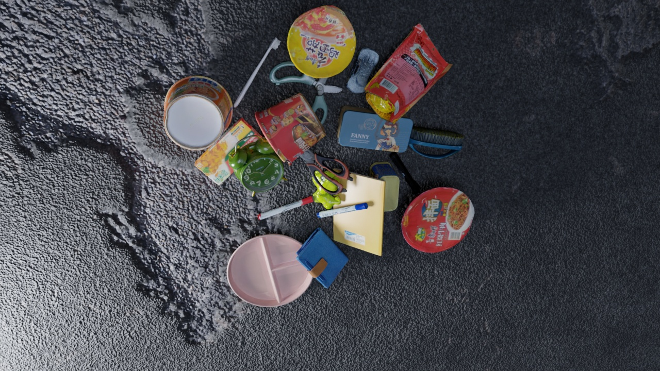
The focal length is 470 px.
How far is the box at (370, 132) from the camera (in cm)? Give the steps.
Edge pixels: (338, 124), (411, 134)
True size across the view ≈ 17.2 cm
Size in pixels = sqrt((411 - 338)^2 + (134 - 124)^2) = 74 px
Distance = focal length * true size / size in pixels = 470 * 17.2 / 74 = 109.2 cm
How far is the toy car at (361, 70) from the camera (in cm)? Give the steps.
Edge pixels: (372, 49), (353, 92)
True size across the view ≈ 10.6 cm
Size in pixels = sqrt((372 - 353)^2 + (92 - 49)^2) = 47 px
Distance = focal length * true size / size in pixels = 470 * 10.6 / 47 = 106.0 cm
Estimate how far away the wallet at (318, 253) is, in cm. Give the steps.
Edge pixels: (305, 241), (337, 275)
True size across the view ≈ 12.3 cm
Size in pixels = sqrt((337 - 305)^2 + (275 - 241)^2) = 47 px
Distance = focal length * true size / size in pixels = 470 * 12.3 / 47 = 123.0 cm
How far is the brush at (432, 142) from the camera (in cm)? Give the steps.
Edge pixels: (409, 140), (462, 147)
True size across the view ≈ 13.0 cm
Size in pixels = sqrt((462 - 409)^2 + (147 - 140)^2) = 53 px
Distance = focal length * true size / size in pixels = 470 * 13.0 / 53 = 115.3 cm
